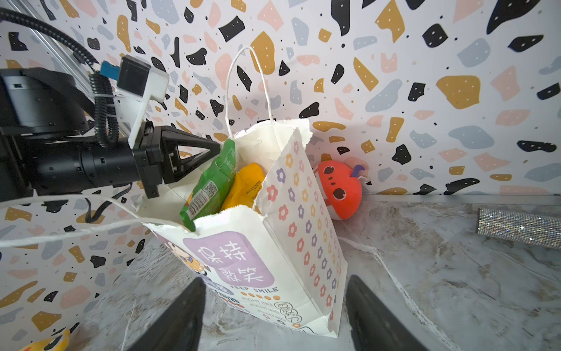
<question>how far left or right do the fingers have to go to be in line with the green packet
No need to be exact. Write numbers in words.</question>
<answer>Seven centimetres to the left.</answer>
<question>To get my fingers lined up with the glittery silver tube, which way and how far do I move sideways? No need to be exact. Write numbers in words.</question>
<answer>Thirty-three centimetres to the right.</answer>
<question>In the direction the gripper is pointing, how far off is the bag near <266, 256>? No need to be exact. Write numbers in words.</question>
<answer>Seven centimetres.</answer>
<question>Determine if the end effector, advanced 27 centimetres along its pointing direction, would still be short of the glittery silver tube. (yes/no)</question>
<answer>No.</answer>
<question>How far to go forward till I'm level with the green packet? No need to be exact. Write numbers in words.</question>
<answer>Fourteen centimetres.</answer>
